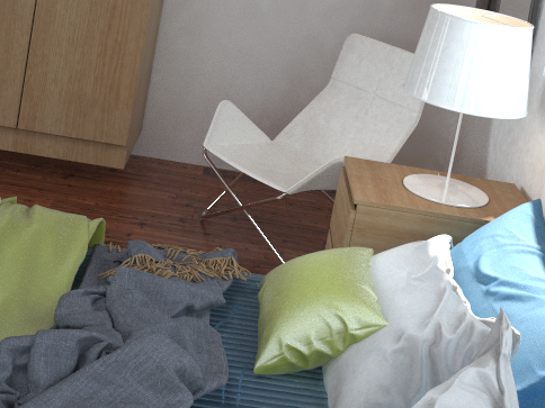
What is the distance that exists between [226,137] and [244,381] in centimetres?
171

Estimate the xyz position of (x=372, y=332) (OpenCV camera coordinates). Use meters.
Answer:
(0.23, 0.28, 2.35)

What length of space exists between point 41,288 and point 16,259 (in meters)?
0.14

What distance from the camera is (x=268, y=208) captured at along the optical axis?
14.1 feet

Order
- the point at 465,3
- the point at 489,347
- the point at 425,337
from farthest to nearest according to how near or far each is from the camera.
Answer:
1. the point at 465,3
2. the point at 425,337
3. the point at 489,347

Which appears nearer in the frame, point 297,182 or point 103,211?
point 297,182

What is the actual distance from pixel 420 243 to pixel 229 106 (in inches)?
56.6

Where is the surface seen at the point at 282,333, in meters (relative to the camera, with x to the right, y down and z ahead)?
(0.02, 0.29, 2.40)

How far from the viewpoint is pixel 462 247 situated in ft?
9.21

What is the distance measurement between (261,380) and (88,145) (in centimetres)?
193

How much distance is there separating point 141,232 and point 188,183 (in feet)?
2.04

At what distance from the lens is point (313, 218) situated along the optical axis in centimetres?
429

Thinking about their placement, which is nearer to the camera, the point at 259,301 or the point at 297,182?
the point at 259,301

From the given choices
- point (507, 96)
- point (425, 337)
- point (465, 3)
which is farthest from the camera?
point (465, 3)

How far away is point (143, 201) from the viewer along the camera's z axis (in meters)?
4.14

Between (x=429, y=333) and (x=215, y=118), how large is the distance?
1.86 m

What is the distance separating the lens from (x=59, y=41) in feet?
12.7

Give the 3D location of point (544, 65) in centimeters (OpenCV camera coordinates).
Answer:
(94, -47, 334)

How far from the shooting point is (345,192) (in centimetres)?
322

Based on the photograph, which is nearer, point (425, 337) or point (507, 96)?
point (425, 337)

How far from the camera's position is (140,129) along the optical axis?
4.52 m

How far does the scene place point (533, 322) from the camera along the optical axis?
92.8 inches

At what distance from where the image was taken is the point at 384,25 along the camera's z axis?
176 inches
